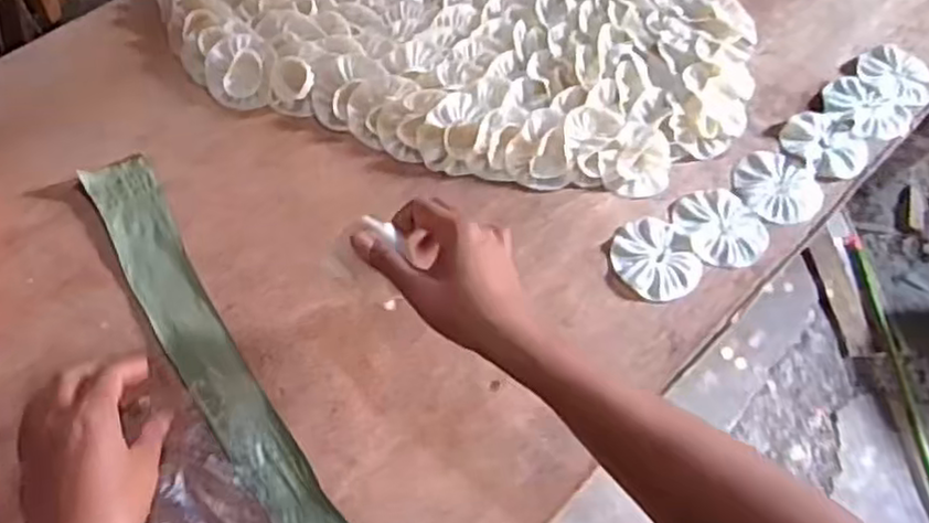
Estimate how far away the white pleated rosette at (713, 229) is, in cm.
68.5
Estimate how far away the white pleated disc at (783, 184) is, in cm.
70.8
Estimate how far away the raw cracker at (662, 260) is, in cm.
66.3
